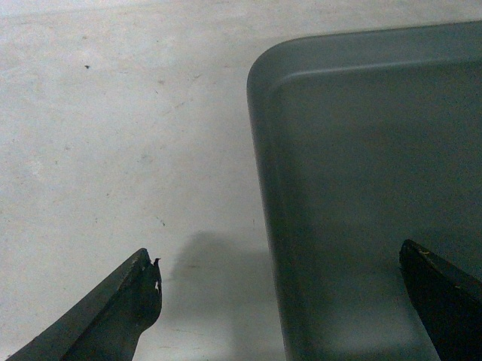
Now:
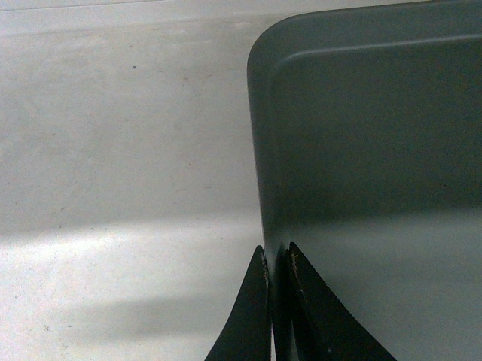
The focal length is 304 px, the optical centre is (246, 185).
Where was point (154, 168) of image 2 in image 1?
[106, 230]
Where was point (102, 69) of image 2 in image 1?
[40, 70]
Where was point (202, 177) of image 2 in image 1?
[185, 245]
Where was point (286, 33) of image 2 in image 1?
moved
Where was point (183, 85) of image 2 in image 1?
[157, 91]
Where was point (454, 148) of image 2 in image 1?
out of view
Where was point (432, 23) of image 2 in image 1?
out of view
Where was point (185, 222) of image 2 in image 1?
[156, 336]
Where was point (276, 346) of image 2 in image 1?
on the gripper
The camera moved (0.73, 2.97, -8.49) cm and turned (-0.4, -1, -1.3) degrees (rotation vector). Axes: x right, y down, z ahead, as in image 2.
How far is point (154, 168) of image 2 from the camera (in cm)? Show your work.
Match in image 1: (106, 230)
Lens distortion: small
With the camera's turn undone = (106, 230) rotated by (0.4, 1, 1.3) degrees = (112, 224)
Parallax in y = 224 - 168 = 56 px
Pixels from centre = 224 - 185 = 39 px
Depth = (focal length * move down - pixels from centre * move ahead) / parallax = (304 * 2.97 - 39 * (-8.49)) / 56 = (902.88 - (-331.11)) / 56 = 1233.99 / 56 = 22.0 cm
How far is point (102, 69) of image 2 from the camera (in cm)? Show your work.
Match in image 1: (40, 70)
Lens distortion: small
With the camera's turn undone = (40, 70) rotated by (0.4, 1, 1.3) degrees = (50, 64)
Parallax in x = 50 - 102 = -52 px
Pixels from centre = 50 - 246 = -196 px
Depth = (focal length * move right - pixels from centre * move ahead) / parallax = (304 * 0.73 - (-196) * (-8.49)) / (-52) = (221.92 - 1664.04) / (-52) = -1442.12 / (-52) = 27.7 cm
